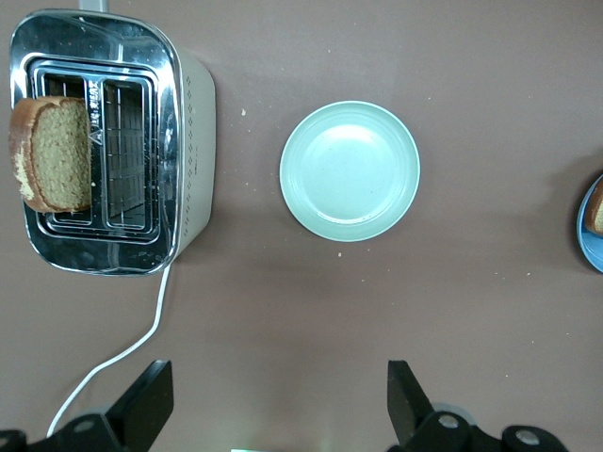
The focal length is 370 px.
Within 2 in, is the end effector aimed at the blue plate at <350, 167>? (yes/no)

No

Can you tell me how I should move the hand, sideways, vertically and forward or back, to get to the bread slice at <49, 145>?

8.3 in left, 4.8 in up, 6.3 in forward

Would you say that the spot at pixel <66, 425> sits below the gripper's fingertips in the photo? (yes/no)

Yes

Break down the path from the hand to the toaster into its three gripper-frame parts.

5.2 in left, 6.7 in up, 7.1 in forward

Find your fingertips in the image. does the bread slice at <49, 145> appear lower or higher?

Higher

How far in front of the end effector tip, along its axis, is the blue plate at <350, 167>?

Approximately 14.8 in

